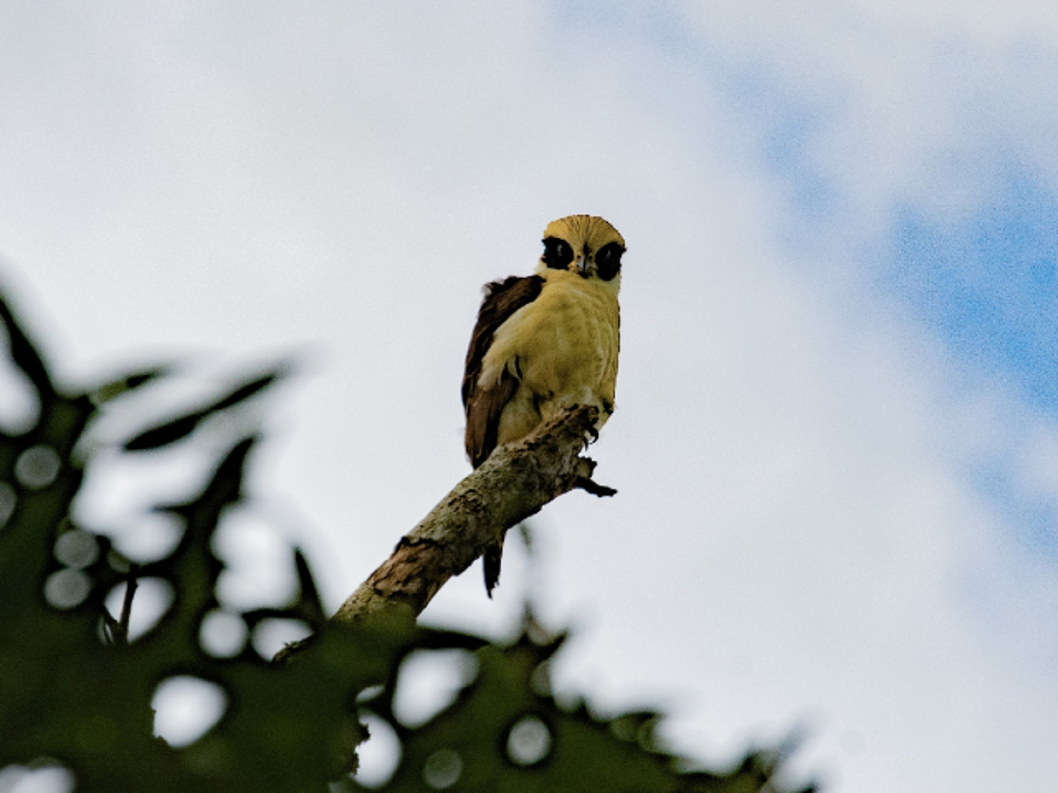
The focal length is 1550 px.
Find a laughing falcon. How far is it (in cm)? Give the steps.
Pixel: (546, 344)
Edges: (486, 588), (599, 218)
Size in pixels = sqrt((599 - 486)^2 + (588 - 218)^2) = 387 px
True size ≈ 45.0 cm
Distance = focal length * true size / size in pixels = 1550 * 45.0 / 387 = 180.2 cm
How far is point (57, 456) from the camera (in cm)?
82.7
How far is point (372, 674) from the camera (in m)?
0.815
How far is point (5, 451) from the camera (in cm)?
82.9
